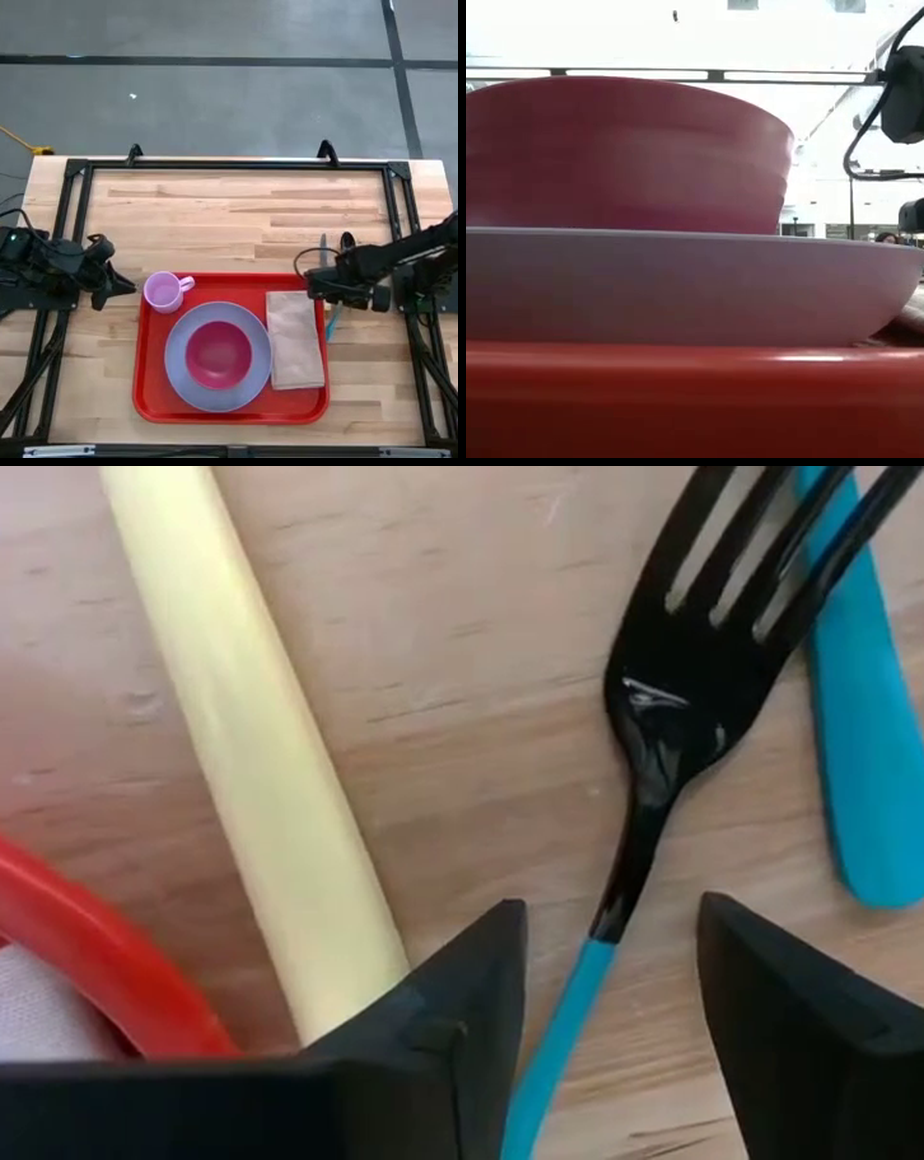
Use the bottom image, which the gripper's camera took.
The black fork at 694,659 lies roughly 4.7cm from the fingertips.
